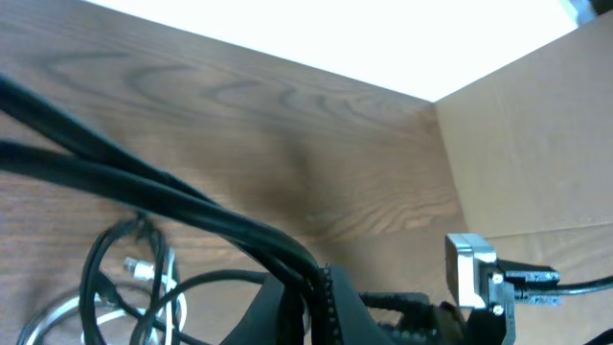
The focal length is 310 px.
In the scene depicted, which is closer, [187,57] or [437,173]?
[187,57]

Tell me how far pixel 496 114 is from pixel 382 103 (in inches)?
11.82

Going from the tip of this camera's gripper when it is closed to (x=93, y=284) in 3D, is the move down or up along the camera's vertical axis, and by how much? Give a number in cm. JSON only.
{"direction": "down", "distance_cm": 8.3}

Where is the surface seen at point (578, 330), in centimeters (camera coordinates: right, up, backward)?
(57.3, -33.5, -65.7)

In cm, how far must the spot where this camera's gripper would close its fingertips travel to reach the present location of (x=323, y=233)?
44.5

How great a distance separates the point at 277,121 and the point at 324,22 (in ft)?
0.60

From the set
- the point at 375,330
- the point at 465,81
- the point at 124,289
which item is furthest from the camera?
the point at 465,81

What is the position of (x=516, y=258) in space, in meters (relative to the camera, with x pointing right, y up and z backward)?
(0.505, -0.208, -0.750)

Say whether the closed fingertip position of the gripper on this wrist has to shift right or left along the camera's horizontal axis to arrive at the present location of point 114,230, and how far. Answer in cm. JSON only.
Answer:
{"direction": "left", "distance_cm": 22.0}

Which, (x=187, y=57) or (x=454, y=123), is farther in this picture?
(x=454, y=123)

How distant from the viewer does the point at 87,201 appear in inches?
13.43

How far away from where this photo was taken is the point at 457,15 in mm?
561

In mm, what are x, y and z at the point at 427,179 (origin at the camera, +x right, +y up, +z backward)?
(302, -17, -792)

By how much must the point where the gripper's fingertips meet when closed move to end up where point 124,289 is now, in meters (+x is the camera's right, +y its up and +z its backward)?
(-0.203, -0.095, -0.245)

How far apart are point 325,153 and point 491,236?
0.53 m

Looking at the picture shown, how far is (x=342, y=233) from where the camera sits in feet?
1.85

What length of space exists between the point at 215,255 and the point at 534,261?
72.7 cm

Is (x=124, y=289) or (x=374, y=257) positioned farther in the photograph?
(x=374, y=257)

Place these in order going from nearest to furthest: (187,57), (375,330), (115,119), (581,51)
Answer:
(375,330), (115,119), (187,57), (581,51)

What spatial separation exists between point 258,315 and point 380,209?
0.60 metres

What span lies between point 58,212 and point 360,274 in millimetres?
451

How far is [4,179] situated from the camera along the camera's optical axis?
306 mm

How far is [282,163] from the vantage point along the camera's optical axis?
1.713 feet

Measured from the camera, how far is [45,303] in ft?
0.98

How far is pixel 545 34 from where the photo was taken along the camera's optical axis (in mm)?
669

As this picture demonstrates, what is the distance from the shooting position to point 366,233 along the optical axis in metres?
0.60

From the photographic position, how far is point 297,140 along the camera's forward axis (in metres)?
0.56
